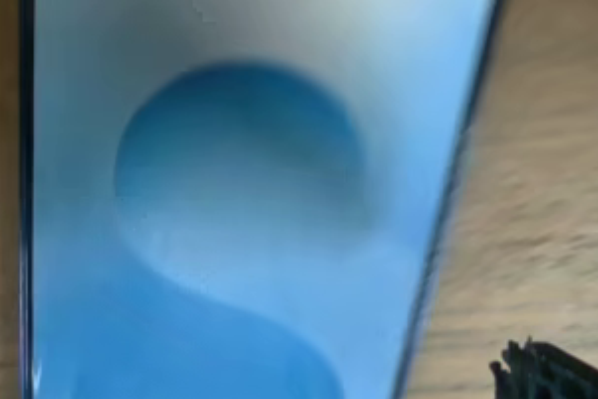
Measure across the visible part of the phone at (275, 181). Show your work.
True span ≈ 7.7 cm
Edges: (23, 180), (452, 183)
Apparent span = √((452 − 23)² + (183 − 180)²) = 429 px
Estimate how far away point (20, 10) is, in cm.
10.3
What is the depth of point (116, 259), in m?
0.117
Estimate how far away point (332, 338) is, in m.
0.124
